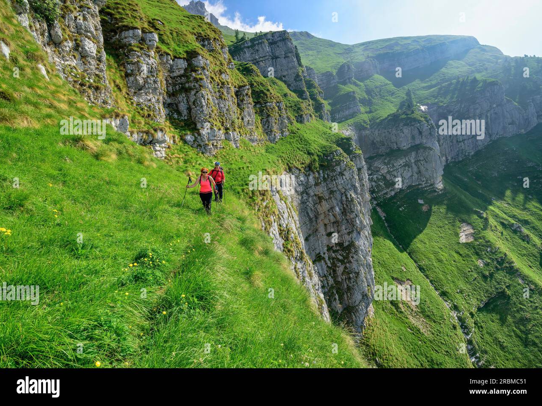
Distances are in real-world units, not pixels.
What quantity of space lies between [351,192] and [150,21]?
46.5 m

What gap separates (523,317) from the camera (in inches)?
2308

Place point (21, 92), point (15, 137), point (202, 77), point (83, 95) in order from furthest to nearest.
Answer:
1. point (202, 77)
2. point (83, 95)
3. point (21, 92)
4. point (15, 137)

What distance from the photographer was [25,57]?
1275 cm

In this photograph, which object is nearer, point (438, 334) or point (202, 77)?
point (202, 77)

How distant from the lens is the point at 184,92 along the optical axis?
27.5 m

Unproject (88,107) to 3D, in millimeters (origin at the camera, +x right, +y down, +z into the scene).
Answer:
(-13148, -6887, 15091)

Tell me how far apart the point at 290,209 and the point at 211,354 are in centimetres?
3182

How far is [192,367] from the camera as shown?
11.0ft

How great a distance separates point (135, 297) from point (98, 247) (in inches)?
89.3

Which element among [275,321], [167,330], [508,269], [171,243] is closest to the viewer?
[167,330]

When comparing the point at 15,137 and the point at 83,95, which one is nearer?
the point at 15,137

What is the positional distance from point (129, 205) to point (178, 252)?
3788mm

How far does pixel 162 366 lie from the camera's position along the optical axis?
3080mm

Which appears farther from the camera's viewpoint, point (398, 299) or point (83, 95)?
point (398, 299)

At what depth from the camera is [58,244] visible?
494 centimetres

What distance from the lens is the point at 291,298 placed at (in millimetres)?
8321

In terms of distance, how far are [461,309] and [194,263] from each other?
267 ft

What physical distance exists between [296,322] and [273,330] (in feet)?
5.71

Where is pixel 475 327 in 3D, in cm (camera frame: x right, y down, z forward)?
(5538, 3377, 5654)

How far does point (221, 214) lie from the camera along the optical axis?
13.2 meters

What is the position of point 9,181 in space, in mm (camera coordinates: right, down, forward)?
(-8064, -666, 6465)
